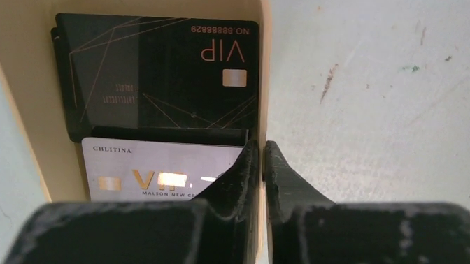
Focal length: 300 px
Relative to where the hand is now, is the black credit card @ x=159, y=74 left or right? Left.
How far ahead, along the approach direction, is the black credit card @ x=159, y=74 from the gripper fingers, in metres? Around 0.020 m.
